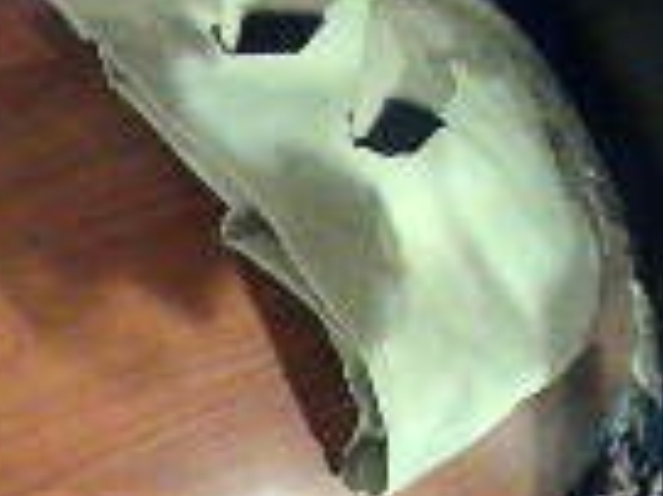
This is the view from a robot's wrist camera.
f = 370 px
1. At what distance from the camera does point (257,179) appear? In inches, please. Roughly is fine. Number only.
5
2. At what distance from the camera does point (7,414) appear? In inches, please. Roughly is fine. Number only.
4
3. At what distance from the camera does point (179,174) appear? In inches, please. Roughly is fine. Number only.
6
4. At what distance from the camera does point (81,292) appear? In inches, please. Roughly is fine. Number only.
5
5. At what distance from the camera does point (22,277) appear? In inches, please. Roughly is fine. Number only.
4
6. At what distance from the camera does point (125,370) appear? In inches, please. Roughly is fine. Number only.
5
